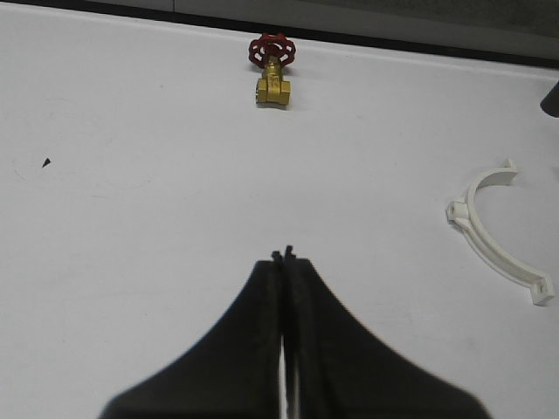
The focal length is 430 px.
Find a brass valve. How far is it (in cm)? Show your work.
Location: (271, 51)
Edges: (272, 36), (272, 101)
Size in pixels = 101 - 36 = 65 px
Actual size ≈ 7.2 cm
Depth = focal length · actual size / size in pixels = 430 · 7.2 / 65 = 47.6 cm
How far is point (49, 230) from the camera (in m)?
0.333
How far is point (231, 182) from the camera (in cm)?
39.1
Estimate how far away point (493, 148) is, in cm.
47.9
